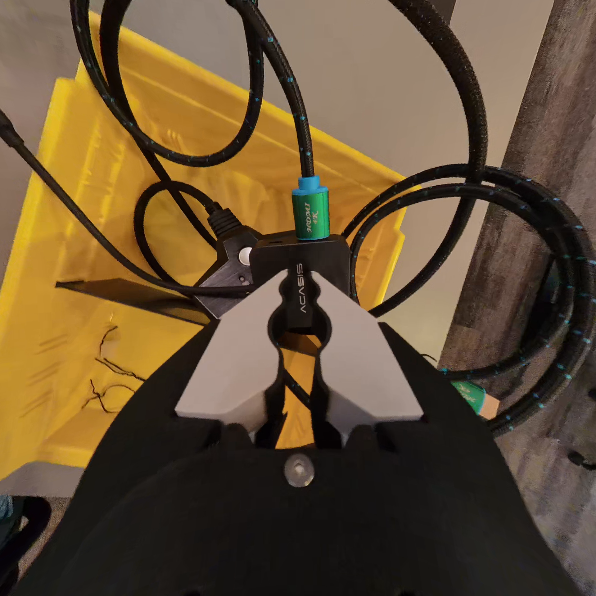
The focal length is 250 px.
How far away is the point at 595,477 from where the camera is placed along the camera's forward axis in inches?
61.82

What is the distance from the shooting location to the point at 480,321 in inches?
46.67

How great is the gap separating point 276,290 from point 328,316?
0.095 feet

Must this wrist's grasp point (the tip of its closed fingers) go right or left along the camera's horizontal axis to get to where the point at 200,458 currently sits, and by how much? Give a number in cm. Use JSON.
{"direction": "left", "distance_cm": 2.0}

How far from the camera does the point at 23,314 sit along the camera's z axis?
143 millimetres

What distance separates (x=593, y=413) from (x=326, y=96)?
2.279m

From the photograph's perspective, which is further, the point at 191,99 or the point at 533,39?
the point at 533,39

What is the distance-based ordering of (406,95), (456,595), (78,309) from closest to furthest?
1. (456,595)
2. (78,309)
3. (406,95)

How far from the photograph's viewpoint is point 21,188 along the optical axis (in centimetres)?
20.9

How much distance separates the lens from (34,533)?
0.434 meters

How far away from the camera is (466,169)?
125 millimetres

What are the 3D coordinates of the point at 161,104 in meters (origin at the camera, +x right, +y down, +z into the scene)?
(-0.092, -0.130, 0.169)

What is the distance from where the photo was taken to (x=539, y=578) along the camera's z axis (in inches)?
1.56

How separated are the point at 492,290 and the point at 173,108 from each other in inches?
55.67

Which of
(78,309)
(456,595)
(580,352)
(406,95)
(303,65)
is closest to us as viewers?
(456,595)

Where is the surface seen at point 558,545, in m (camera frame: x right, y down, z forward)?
(1.670, 1.582, 1.600)

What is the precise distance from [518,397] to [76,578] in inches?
71.69

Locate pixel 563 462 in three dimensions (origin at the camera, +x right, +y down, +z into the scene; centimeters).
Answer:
(157.8, 97.3, 148.4)

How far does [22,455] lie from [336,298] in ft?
0.835

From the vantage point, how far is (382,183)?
177 mm

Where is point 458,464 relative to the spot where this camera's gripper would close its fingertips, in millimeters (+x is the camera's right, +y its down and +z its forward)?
(34, 51, -98)

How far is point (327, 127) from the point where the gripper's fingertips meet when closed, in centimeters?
18.9

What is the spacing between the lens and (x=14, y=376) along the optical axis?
152 millimetres

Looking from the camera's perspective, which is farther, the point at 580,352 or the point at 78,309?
the point at 78,309

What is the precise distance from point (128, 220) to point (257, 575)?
24.1 centimetres

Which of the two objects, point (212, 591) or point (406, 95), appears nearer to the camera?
point (212, 591)

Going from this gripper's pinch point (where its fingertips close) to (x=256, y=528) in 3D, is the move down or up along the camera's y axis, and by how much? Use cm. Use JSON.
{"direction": "down", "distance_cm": 5.4}
